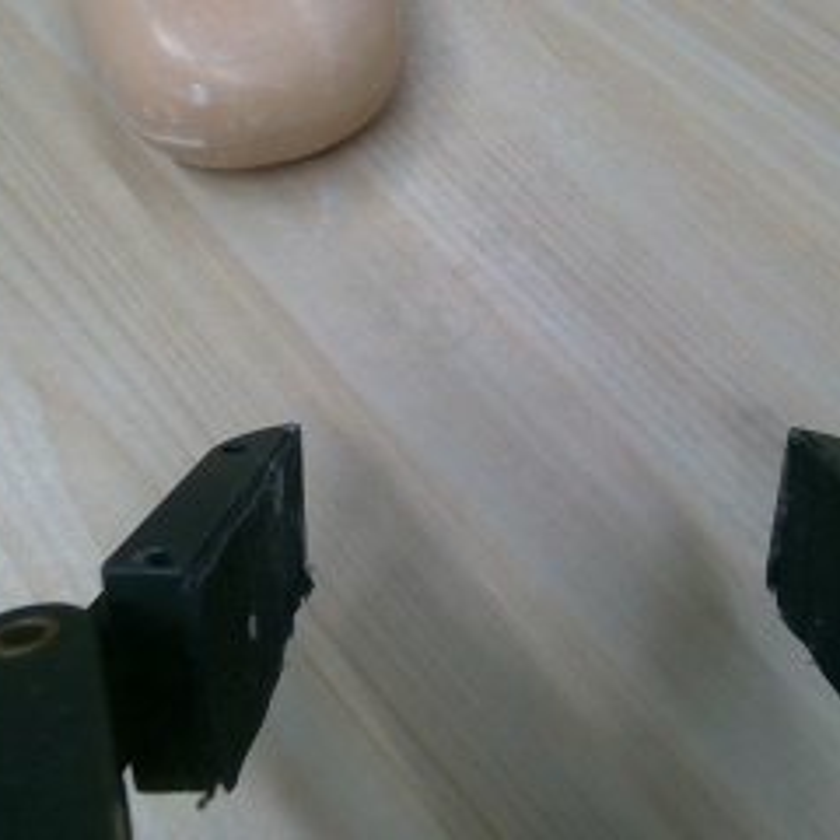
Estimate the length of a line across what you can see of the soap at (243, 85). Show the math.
Physical span ≈ 4.7 cm
Endpoints: (110, 85), (397, 85)
Span in pixels = 397 - 110 = 287 px
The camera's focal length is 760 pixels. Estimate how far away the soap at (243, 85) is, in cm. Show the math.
Depth = focal length * physical span / span in pixels = 760 * 4.7 / 287 = 12.4 cm
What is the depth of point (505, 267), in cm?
13.5
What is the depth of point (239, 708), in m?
0.073
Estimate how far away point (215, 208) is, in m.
0.139
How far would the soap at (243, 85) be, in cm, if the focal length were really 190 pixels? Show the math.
Depth = focal length * physical span / span in pixels = 190 * 4.7 / 287 = 3.1 cm
